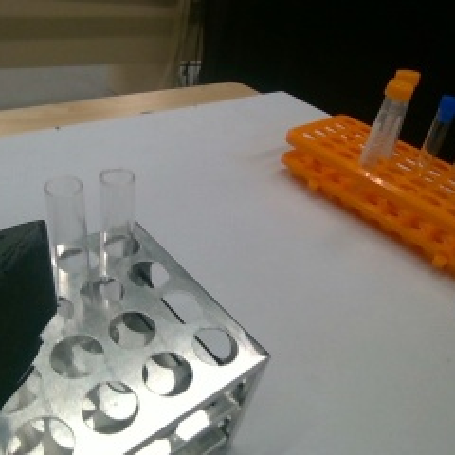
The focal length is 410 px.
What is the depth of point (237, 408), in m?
0.183
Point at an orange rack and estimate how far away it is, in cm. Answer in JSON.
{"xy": [425, 201], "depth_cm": 35.6}
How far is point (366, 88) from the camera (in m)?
1.191
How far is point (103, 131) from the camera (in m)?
0.453
